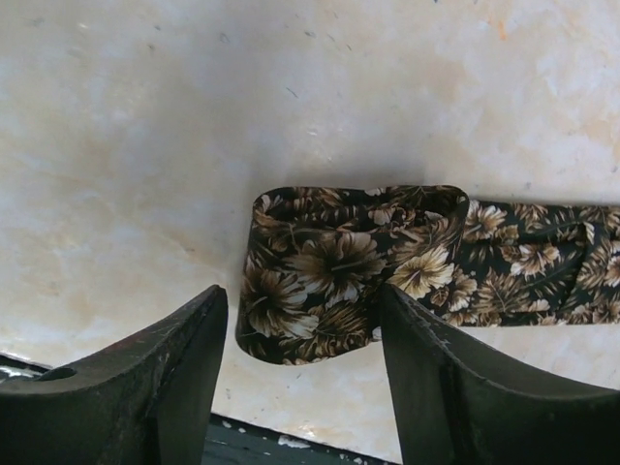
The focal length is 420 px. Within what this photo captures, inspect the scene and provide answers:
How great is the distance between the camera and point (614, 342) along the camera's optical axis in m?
0.24

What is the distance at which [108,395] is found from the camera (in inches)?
2.40

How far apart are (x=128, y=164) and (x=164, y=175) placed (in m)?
0.01

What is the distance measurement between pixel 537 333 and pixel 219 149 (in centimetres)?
19.0

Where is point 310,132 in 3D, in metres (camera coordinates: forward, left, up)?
(0.152, 0.000, 0.036)

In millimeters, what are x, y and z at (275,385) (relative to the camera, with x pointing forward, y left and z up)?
(185, 15, -68)

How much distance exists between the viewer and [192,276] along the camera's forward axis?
158mm

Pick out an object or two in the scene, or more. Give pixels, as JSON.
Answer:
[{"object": "brown floral tie", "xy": [523, 263]}]

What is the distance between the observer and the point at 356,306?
0.13m

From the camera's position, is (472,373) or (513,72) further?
(513,72)

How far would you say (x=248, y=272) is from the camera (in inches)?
4.93

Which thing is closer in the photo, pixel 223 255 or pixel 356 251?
pixel 356 251

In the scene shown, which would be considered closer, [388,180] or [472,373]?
[472,373]

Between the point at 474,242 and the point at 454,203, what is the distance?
4.2 centimetres

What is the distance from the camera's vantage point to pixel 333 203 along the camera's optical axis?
137 mm

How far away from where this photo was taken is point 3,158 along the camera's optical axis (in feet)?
0.42

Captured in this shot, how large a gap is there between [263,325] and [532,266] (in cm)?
13.0

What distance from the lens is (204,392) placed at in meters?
0.12
